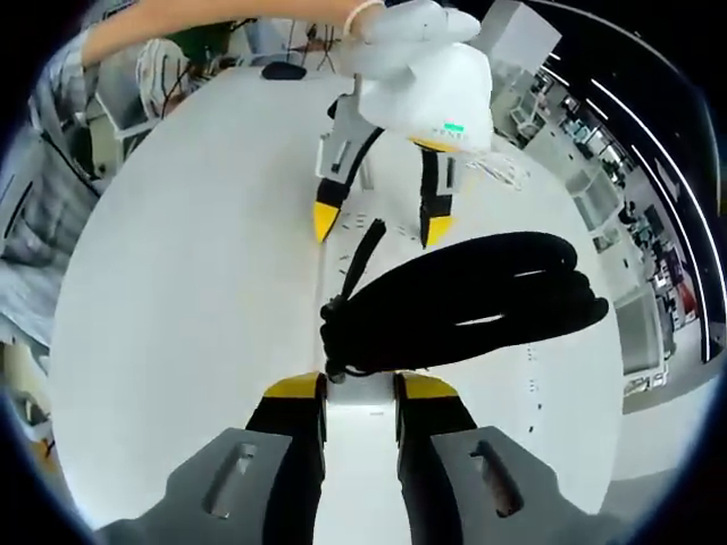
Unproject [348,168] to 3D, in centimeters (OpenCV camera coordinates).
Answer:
(-1.0, -7.6, 16.7)

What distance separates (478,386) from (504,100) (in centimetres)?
362.4

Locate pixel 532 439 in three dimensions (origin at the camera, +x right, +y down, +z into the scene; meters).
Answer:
(0.223, 0.221, 0.194)

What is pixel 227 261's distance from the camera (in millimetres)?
199

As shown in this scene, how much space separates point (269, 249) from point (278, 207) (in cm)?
5.2

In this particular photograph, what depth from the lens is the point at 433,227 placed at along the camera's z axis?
0.220 metres

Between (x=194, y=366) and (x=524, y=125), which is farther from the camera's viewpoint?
(x=524, y=125)

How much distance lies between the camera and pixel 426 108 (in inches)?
3.32

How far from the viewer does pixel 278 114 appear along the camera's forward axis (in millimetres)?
313

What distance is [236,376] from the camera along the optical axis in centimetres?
16.2

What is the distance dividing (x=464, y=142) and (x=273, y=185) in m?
0.217

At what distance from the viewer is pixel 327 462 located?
149 millimetres

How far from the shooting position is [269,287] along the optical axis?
0.201 metres

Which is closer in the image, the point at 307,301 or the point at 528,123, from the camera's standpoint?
the point at 307,301

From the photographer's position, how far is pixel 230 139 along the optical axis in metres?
0.265

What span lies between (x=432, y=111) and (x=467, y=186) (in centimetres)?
30.8

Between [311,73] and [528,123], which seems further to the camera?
[528,123]

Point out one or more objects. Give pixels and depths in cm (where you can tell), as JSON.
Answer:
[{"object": "white charger", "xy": [362, 391], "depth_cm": 10.0}, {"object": "black coiled cable", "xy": [467, 301]}]
